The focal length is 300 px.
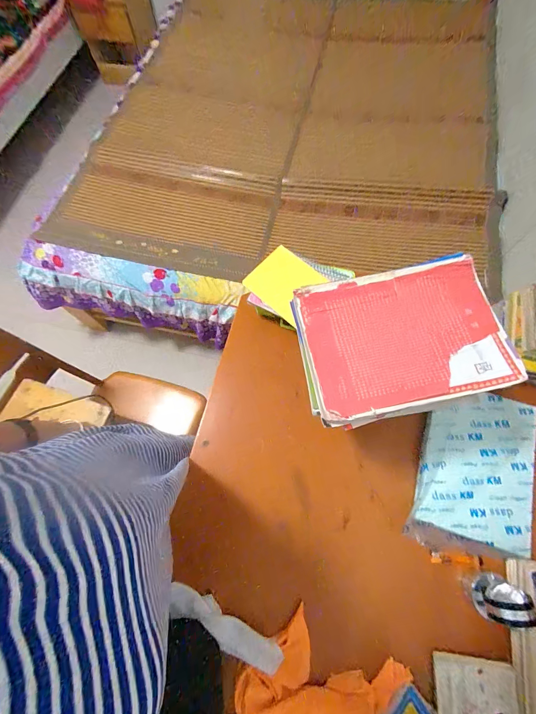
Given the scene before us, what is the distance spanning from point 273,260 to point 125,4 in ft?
4.871

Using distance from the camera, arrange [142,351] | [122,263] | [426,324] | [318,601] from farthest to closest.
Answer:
[142,351], [122,263], [318,601], [426,324]

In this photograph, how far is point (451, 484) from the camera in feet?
1.859

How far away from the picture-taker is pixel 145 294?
1113 millimetres

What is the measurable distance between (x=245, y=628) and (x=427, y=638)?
1.042 ft

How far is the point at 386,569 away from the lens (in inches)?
21.13

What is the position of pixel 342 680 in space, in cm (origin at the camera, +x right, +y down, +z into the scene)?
(12.4, 53.9, 47.0)

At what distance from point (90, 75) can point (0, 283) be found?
116.7 cm

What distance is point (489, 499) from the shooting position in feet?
1.812

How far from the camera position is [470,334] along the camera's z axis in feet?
1.439

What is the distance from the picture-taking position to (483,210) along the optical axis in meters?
1.118

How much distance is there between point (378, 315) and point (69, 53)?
2043 mm

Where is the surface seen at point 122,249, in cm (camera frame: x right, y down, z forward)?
(-55.5, -40.8, 115.5)

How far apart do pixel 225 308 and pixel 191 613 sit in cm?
84.8

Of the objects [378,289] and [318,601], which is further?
[318,601]

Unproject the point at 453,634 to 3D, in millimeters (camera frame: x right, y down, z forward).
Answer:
(322, 482, 493)

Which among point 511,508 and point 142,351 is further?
point 142,351

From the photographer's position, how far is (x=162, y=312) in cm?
115.8

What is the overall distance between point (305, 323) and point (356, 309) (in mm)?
82

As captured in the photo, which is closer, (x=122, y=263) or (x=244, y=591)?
(x=244, y=591)

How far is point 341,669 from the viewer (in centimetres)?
47.9

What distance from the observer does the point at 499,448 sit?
585 millimetres

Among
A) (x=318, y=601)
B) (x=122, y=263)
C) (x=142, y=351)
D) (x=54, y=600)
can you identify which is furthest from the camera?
(x=142, y=351)
